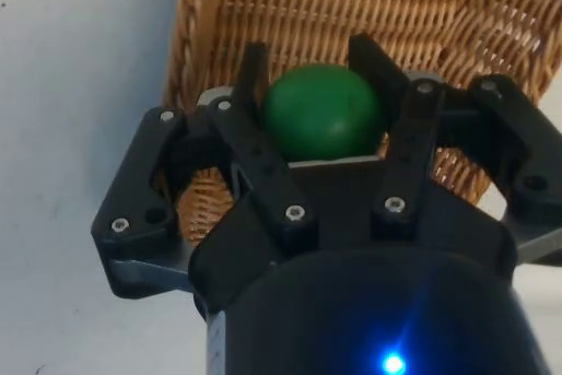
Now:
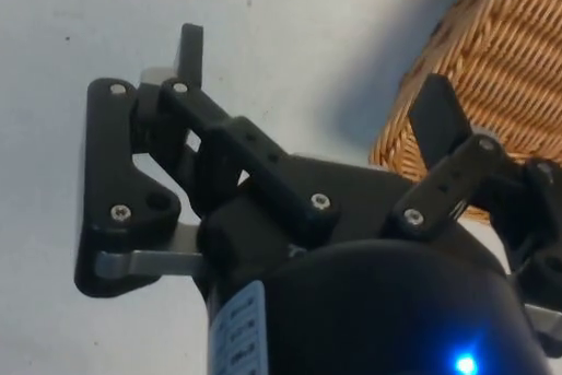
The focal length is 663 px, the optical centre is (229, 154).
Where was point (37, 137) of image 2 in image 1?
out of view
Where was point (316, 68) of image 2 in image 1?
[82, 155]
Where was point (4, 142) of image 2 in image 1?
out of view
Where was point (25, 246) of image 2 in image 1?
out of view
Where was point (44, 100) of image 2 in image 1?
out of view
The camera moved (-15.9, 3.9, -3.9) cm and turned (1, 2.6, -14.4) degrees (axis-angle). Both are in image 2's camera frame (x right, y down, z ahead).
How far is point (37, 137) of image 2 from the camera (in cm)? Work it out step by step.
In image 1: out of view, so can't triangulate
Estimated depth ≈ 46.3 cm
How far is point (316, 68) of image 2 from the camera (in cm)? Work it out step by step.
In image 1: (82, 155)
Lens distortion: small
Corrected for the turn = (82, 155) rotated by (-1, -2.6, 14.4) degrees = (53, 126)
Parallax in x = 53 - 316 = -263 px
Pixels from centre = 53 - 229 = -176 px
Depth = (focal length * move right - pixels from centre * move ahead) / parallax = (663 * (-15.9) - (-176) * (-3.9)) / (-263) = (-10541.7 - 686.4) / (-263) = -11228.1 / (-263) = 42.7 cm
